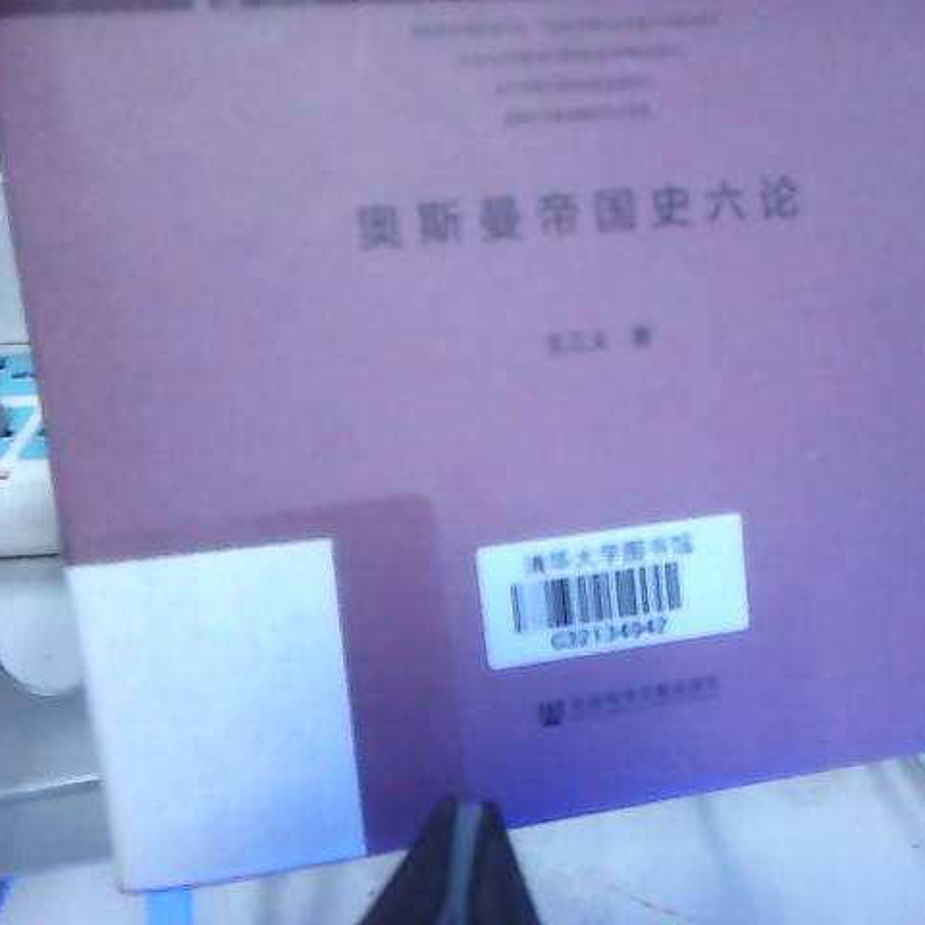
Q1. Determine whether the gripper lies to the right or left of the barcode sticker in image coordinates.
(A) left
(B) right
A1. A

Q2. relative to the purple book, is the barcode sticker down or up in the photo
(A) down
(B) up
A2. A

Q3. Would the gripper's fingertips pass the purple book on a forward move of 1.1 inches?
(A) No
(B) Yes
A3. A

